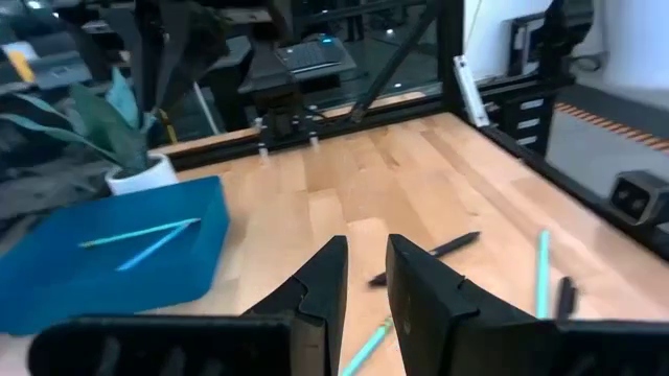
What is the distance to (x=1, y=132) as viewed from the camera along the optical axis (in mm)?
2567

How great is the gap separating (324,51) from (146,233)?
0.813 metres

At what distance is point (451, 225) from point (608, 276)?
160 millimetres

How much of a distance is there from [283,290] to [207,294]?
367mm

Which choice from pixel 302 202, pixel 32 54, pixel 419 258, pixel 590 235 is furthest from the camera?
pixel 32 54

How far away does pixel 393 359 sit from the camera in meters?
0.285

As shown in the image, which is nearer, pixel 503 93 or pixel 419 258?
pixel 419 258

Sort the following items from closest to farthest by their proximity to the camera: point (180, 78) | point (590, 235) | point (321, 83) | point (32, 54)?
point (180, 78) < point (590, 235) < point (321, 83) < point (32, 54)

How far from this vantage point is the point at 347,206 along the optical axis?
1.618 ft

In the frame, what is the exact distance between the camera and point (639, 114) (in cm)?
226.8

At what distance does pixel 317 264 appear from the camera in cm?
8.0

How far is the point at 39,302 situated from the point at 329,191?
14.60 inches

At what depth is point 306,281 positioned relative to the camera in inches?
2.79

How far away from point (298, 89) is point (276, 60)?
69 millimetres

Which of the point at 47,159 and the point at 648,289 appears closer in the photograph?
the point at 648,289

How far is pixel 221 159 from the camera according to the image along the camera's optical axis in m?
0.717

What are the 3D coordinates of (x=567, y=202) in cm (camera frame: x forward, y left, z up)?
(41.9, -28.7, -1.3)

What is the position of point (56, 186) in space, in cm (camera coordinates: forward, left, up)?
(287.8, 241.5, 4.2)

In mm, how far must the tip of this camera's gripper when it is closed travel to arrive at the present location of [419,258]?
26

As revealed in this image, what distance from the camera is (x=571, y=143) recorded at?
211.5cm

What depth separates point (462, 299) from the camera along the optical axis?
0.064m

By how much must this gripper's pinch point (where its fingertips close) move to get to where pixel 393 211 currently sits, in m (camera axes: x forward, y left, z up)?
(0.355, -0.066, -0.009)

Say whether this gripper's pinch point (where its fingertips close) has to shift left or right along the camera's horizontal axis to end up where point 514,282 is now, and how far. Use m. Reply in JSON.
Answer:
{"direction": "right", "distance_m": 0.164}

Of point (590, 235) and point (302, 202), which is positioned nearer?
point (590, 235)

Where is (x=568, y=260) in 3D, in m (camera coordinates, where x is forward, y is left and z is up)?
(0.342, -0.235, -0.071)

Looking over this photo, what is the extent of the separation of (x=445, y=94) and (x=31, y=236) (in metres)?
0.741

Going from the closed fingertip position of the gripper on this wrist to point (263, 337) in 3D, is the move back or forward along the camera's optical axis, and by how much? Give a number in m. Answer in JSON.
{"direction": "back", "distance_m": 0.075}
